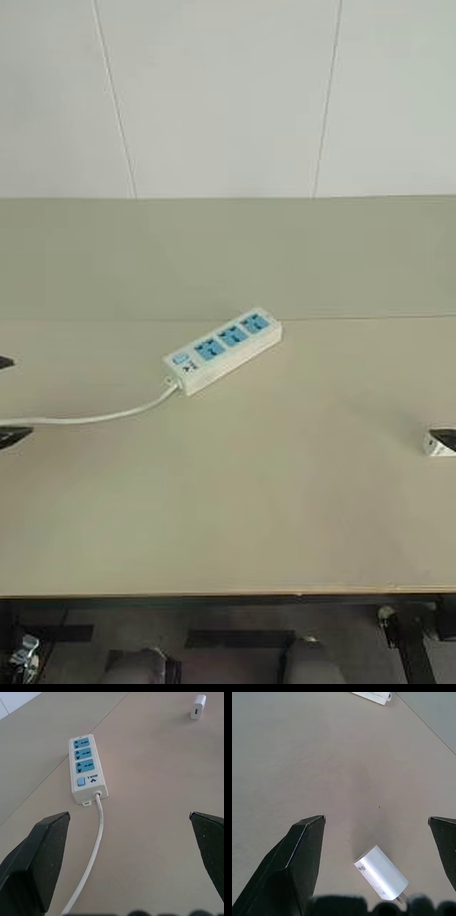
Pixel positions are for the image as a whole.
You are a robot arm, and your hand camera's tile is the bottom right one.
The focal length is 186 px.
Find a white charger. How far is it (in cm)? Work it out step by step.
Position in the image: (382, 873)
Edges: (373, 887), (396, 867)
Size in the image = √((396 − 373)² + (887 − 867)²) = 30 px
True size ≈ 3.0 cm
Distance = focal length × true size / size in the image = 186 × 3.0 / 30 = 18.6 cm
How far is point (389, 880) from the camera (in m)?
0.17
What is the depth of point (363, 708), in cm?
31.8
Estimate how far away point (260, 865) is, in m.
0.06
